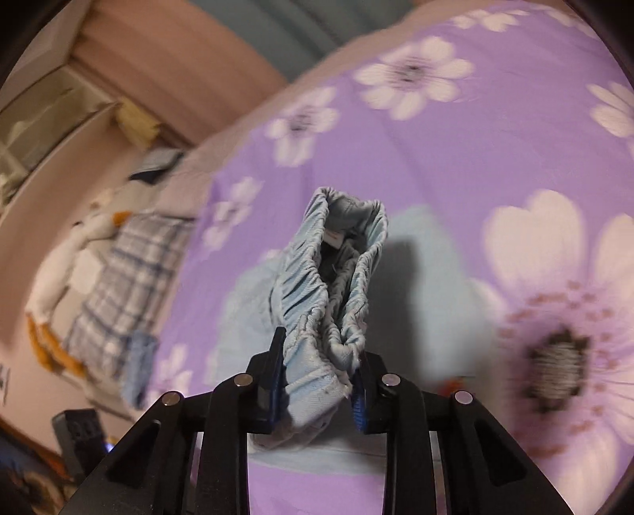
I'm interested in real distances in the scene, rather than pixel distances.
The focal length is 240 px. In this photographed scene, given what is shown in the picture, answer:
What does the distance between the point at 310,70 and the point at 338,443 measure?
137.9 centimetres

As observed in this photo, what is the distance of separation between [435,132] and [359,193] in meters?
0.134

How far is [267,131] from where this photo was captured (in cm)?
58.3

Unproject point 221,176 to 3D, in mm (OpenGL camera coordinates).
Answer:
(-308, 314, -716)

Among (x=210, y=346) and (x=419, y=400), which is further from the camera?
(x=210, y=346)

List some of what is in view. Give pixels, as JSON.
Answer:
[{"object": "bunched elastic waistband", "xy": [333, 285]}]

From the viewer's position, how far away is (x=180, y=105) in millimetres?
1127

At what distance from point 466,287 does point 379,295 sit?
7.2 cm

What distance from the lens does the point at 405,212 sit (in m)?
0.220

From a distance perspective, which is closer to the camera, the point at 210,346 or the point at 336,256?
the point at 336,256

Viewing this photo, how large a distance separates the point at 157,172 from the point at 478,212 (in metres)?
1.472

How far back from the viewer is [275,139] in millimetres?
572

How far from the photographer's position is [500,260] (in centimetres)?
13.4

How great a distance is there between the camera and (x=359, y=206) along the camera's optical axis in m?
0.137

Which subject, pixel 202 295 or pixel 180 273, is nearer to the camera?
pixel 202 295

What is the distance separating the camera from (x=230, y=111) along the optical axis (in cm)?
120.0

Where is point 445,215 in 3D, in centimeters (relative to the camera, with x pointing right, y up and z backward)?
(11.1, 4.9, -18.5)

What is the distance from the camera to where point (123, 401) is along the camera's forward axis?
498 millimetres
